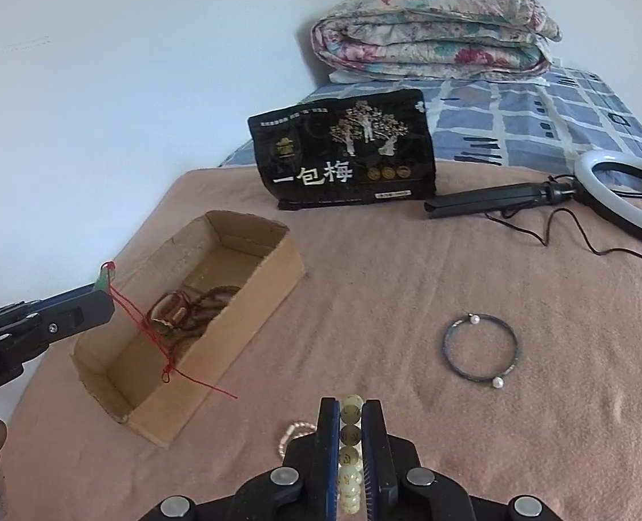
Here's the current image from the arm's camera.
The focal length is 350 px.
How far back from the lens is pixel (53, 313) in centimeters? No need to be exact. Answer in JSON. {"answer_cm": 14}
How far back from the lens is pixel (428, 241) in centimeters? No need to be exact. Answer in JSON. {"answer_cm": 39}
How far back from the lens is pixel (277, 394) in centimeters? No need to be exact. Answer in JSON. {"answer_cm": 29}
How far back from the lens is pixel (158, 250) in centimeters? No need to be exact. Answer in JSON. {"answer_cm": 42}
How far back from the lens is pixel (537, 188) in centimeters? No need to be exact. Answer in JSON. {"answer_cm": 38}
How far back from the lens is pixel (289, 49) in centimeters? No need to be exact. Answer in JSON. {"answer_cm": 97}
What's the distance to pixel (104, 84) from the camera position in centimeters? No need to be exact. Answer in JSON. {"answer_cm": 51}
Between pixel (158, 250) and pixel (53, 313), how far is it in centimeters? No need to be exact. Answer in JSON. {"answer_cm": 29}
